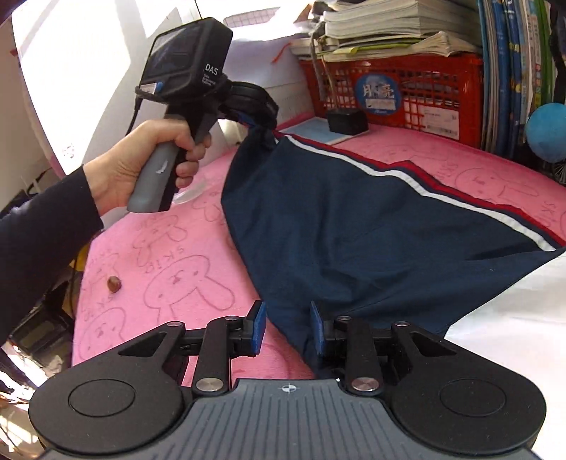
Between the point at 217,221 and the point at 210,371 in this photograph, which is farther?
the point at 217,221

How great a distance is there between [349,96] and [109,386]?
0.514 metres

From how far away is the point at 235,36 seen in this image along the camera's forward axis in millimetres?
331

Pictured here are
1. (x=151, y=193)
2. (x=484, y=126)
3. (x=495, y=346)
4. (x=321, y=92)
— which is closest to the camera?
(x=495, y=346)

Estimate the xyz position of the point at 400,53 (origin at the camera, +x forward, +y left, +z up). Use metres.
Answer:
(0.220, -0.125, 0.213)

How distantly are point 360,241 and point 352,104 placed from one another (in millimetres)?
352

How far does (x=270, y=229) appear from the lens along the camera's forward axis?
237 millimetres

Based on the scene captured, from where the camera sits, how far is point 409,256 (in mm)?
179

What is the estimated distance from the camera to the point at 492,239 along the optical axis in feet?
0.520

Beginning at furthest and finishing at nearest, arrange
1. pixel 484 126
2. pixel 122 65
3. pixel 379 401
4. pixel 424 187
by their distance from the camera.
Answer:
pixel 122 65 → pixel 484 126 → pixel 424 187 → pixel 379 401

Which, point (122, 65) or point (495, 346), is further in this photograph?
point (122, 65)

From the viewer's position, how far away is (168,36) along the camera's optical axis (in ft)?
0.509

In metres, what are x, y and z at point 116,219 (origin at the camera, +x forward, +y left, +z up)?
(0.423, 0.326, 0.046)

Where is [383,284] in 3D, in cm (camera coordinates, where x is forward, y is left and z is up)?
(15.0, -5.6, -2.4)

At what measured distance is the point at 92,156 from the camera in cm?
34.8

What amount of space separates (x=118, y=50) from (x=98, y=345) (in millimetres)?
443

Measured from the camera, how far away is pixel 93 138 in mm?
335

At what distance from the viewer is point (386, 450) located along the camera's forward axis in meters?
0.035

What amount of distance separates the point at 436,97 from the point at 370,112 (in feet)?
0.470

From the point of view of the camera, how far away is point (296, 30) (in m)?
0.395

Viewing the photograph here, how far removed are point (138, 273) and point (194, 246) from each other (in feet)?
0.250

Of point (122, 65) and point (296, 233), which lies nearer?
point (296, 233)

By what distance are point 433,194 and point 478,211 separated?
0.160 ft
